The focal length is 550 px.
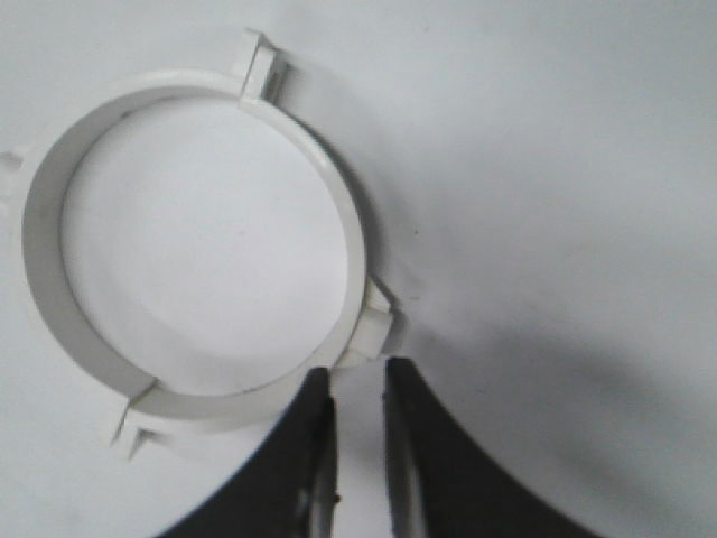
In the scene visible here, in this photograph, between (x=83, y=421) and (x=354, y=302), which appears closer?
(x=354, y=302)

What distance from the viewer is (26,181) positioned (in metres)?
0.17

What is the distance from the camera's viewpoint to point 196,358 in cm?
20.4

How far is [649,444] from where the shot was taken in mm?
199

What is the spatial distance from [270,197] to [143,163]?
0.05 metres

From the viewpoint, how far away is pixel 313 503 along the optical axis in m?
0.07

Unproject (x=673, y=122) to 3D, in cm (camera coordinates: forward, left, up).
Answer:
(18.3, -10.5, 4.4)

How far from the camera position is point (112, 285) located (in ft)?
0.66

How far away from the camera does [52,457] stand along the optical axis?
21.3cm

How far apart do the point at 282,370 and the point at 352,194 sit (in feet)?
0.23

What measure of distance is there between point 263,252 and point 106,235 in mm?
56

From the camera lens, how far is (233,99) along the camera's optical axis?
177 millimetres

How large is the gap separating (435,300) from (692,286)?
0.286 feet

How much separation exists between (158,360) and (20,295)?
50 mm

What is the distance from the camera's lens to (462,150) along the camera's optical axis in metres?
0.19

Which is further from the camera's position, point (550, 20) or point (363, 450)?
point (363, 450)

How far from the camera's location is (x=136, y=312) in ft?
0.66

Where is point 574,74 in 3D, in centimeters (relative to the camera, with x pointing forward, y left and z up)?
(18.4, -7.3, 6.0)

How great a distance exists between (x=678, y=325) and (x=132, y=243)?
0.19 metres

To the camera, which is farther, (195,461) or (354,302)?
(195,461)

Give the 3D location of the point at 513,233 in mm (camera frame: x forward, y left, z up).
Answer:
(193, -55, 8)
